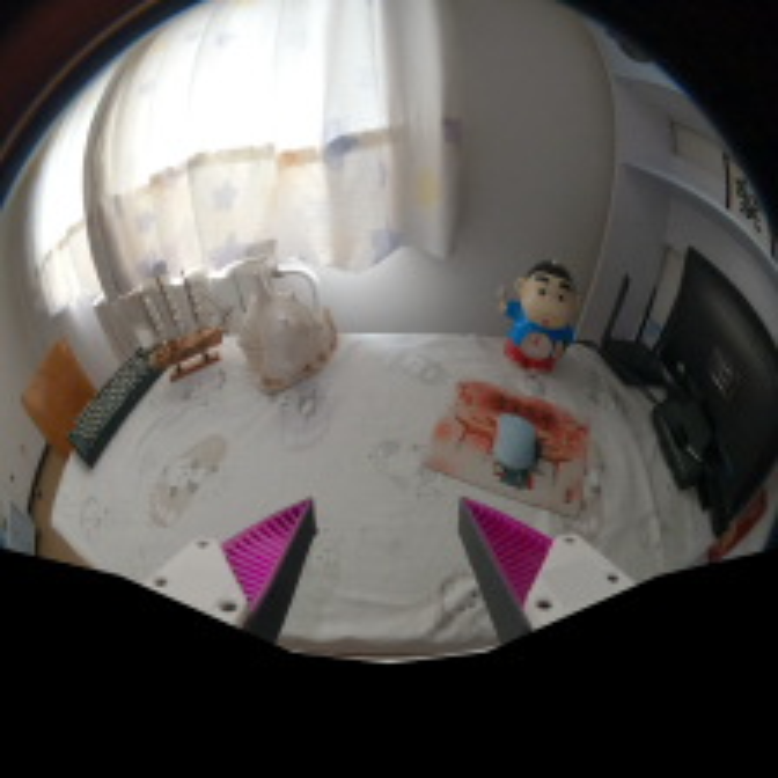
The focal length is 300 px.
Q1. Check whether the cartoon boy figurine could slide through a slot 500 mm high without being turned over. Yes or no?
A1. yes

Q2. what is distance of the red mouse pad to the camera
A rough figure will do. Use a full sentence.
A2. The estimated depth of the red mouse pad from the camera is 451 mm.

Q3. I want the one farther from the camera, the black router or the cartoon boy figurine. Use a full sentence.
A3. Between the black router and the cartoon boy figurine, the more distant from the lens is the black router.

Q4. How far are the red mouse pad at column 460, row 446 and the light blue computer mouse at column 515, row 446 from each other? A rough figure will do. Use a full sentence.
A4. The segment joining the red mouse pad at column 460, row 446 and the light blue computer mouse at column 515, row 446 has a length of 86 mm.

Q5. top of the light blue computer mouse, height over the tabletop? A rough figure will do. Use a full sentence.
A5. The top of the light blue computer mouse is 36 mm above the tabletop.

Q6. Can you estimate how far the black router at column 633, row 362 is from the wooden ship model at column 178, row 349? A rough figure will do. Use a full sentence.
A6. As the crow flies, the wooden ship model at column 178, row 349 to the black router at column 633, row 362 is 1029 mm.

